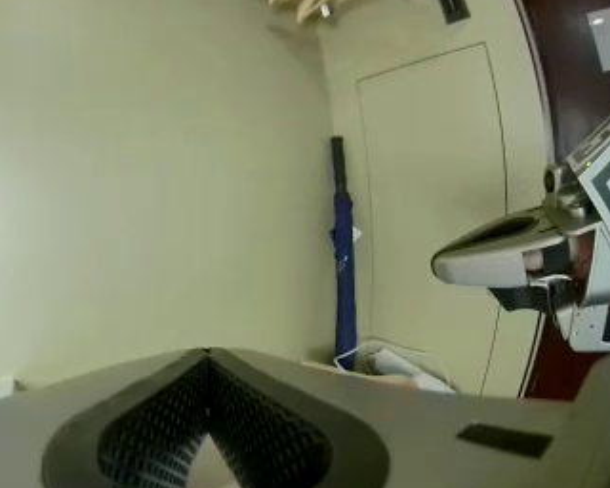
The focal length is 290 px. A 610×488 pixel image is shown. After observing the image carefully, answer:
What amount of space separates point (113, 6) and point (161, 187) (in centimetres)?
38.5

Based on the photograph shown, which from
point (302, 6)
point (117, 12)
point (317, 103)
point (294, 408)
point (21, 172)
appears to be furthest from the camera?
point (317, 103)

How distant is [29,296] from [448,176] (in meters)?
0.941

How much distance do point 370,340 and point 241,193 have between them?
0.652 metres

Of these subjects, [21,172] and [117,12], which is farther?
[117,12]

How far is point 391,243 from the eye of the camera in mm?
871

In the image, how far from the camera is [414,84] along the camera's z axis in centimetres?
71.7

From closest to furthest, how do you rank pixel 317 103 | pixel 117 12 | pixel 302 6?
pixel 117 12, pixel 302 6, pixel 317 103

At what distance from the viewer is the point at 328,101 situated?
2.840 feet

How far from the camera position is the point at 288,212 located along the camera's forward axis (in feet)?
2.502

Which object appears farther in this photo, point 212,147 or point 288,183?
point 288,183

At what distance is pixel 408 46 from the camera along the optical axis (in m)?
0.689

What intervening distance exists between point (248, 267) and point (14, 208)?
504mm

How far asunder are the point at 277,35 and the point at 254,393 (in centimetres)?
86.3

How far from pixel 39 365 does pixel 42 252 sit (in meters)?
0.207

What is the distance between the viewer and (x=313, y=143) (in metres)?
0.820

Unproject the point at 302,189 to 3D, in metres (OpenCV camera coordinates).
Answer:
(-0.005, -0.148, 0.796)

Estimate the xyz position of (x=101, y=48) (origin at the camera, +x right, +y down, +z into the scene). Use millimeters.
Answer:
(-345, -356, 355)

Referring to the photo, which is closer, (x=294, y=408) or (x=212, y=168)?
(x=294, y=408)

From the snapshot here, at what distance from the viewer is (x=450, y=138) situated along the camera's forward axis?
70.7 centimetres

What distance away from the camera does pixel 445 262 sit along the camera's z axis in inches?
8.75

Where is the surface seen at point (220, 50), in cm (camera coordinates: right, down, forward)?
(-17.1, -44.5, 55.1)

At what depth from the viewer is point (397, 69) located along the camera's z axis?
729 mm
